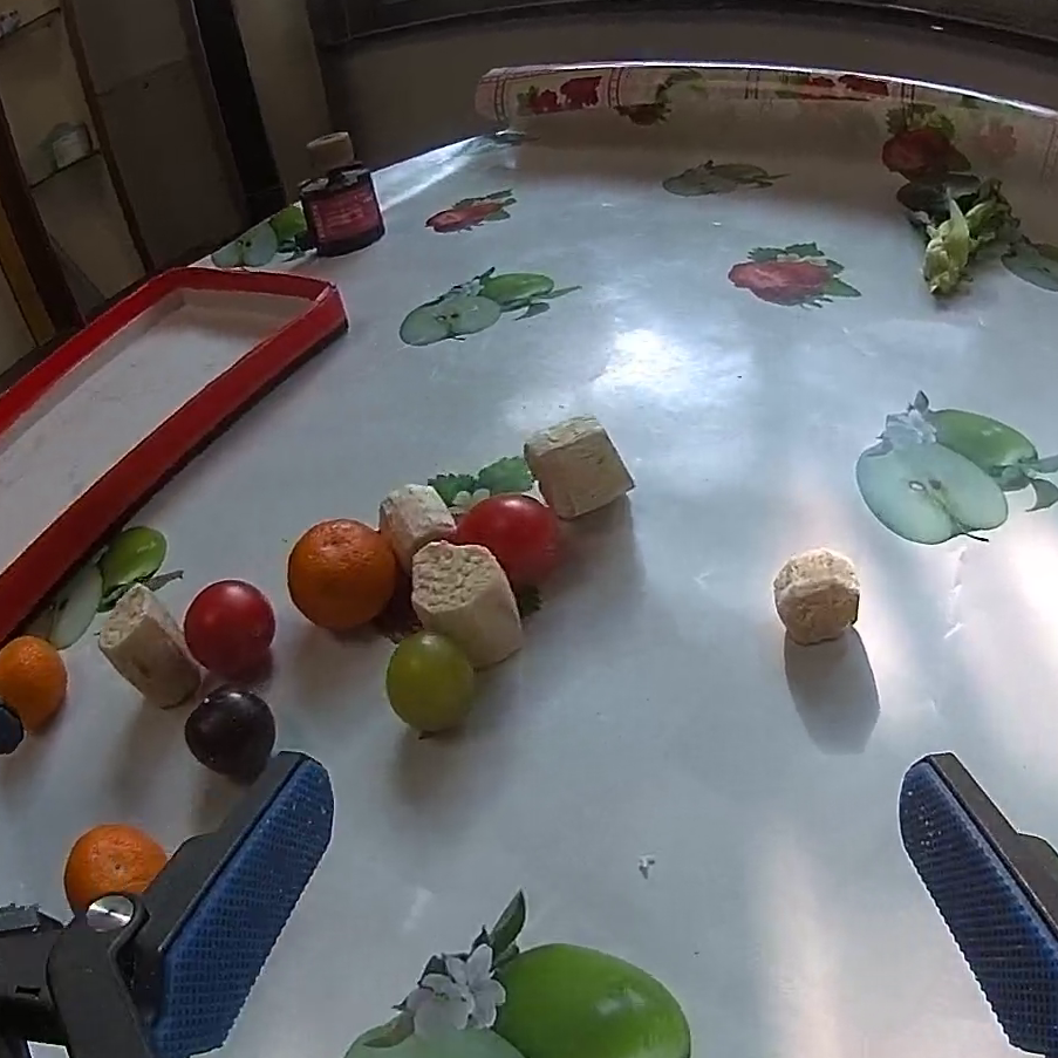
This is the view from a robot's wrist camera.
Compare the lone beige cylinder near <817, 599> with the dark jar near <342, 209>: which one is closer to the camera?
the lone beige cylinder

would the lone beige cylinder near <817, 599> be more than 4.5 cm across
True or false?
false

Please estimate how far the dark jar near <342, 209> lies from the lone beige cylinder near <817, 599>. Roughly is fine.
about 46 cm

